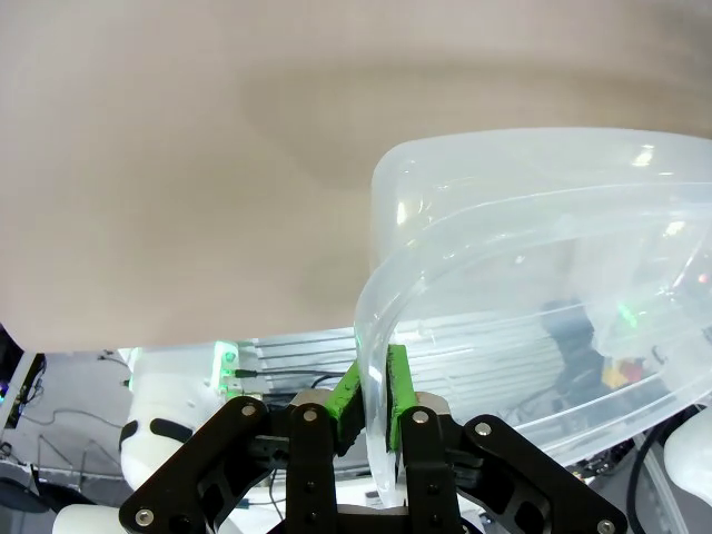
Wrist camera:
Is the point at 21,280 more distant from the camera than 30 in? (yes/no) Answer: No.
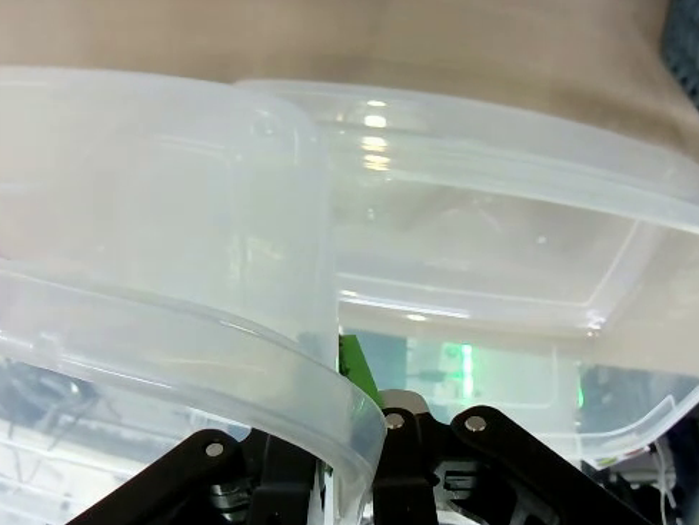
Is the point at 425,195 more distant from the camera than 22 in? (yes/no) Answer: No.
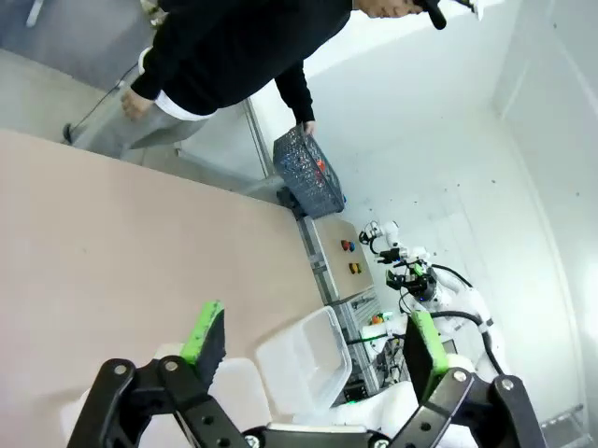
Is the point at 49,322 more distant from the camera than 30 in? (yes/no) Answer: No.
